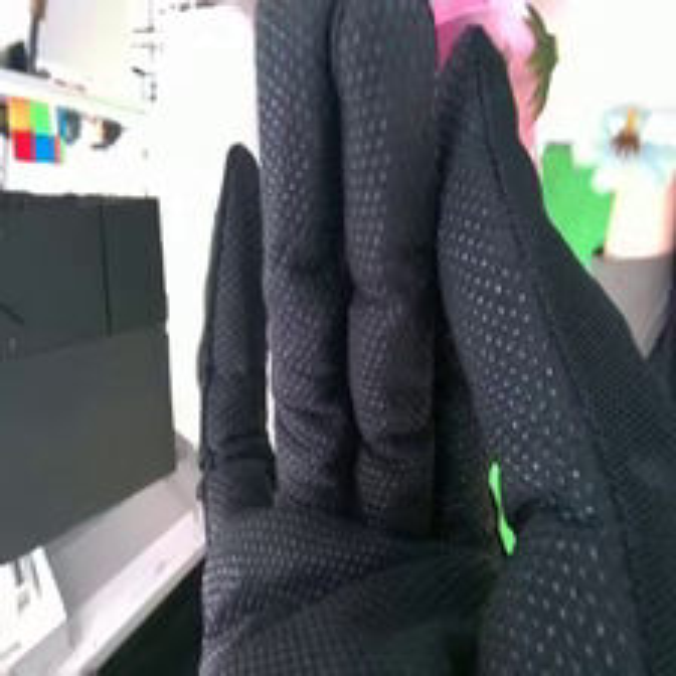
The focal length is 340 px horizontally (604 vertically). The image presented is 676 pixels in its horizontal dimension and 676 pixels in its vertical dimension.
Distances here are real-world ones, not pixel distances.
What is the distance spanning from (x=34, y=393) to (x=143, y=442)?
0.199 metres

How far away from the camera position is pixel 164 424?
2.564 ft

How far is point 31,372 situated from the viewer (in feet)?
1.936

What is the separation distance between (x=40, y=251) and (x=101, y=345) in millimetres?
132

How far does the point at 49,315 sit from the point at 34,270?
4.9 centimetres

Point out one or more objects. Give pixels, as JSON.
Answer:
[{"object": "pink flower", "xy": [520, 52]}]

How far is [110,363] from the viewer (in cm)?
68.3

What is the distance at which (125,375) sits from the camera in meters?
0.706

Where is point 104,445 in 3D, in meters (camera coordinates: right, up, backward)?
(-0.483, -0.125, -0.688)

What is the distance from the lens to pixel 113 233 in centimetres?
66.6

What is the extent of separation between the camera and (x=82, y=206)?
62.5cm

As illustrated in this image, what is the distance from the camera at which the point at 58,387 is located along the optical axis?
62.1 cm

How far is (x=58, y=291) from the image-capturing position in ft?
1.995

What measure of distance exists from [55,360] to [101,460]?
0.461 ft

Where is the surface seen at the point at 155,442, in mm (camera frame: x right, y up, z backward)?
(-421, -136, -768)
